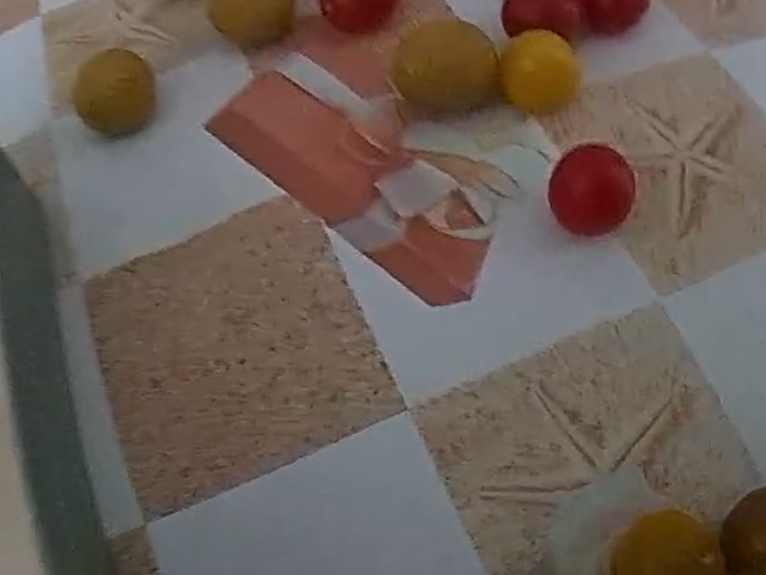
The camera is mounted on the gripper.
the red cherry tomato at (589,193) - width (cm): 2.0
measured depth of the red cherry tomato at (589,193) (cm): 16.0
